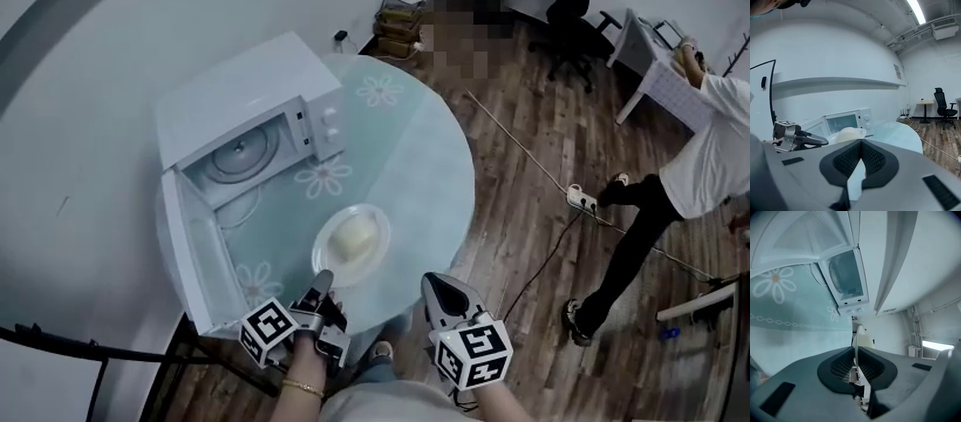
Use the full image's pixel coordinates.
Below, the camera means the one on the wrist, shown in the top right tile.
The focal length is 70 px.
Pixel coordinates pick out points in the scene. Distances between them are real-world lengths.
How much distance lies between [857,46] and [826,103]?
132.6cm

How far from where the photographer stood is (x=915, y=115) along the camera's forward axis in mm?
2000

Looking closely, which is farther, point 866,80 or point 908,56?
point 908,56

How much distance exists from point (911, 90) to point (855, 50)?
8.298 ft

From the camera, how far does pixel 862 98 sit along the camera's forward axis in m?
1.282

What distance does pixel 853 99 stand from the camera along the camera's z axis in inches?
46.71

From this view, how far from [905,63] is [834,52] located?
115.85 inches

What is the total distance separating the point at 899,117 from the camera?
6.221 feet

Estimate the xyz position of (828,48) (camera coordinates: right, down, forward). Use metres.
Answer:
(-0.447, -0.919, 0.837)

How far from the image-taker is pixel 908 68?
2.060 meters

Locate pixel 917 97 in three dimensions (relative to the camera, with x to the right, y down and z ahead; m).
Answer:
(2.377, -0.320, 1.918)

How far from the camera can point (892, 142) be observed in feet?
1.268

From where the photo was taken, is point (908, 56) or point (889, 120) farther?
point (908, 56)

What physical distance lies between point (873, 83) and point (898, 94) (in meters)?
1.203

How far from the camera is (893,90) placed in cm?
187.8

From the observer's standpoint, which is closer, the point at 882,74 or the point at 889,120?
the point at 882,74

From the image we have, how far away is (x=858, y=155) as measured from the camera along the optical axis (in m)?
0.094
